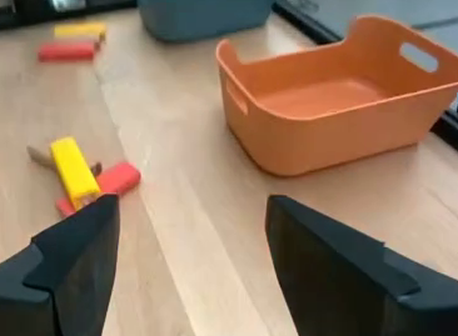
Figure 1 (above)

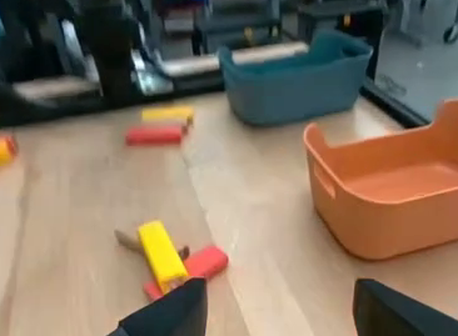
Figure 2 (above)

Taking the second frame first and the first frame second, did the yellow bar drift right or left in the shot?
Left
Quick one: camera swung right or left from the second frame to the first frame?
Right
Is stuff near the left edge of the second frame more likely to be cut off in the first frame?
Yes
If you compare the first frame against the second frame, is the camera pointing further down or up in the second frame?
Up
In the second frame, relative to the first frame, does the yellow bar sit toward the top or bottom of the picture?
Bottom
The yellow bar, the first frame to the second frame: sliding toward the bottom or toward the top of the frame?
Toward the bottom
